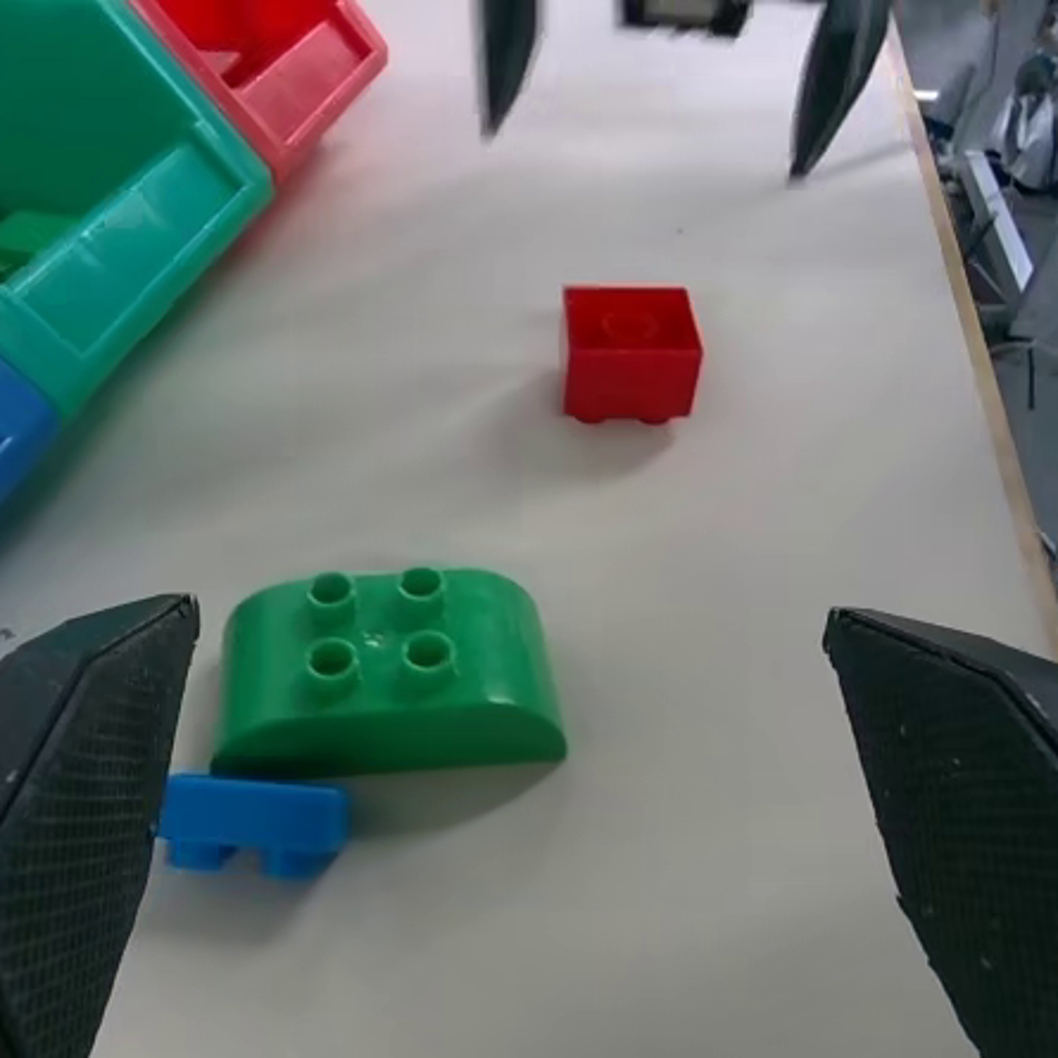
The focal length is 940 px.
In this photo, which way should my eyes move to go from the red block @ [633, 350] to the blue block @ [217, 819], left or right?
Left
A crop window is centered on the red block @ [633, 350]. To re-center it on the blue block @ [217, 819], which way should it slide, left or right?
Left
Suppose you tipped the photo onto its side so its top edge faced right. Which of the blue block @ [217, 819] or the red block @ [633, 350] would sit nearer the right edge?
The red block
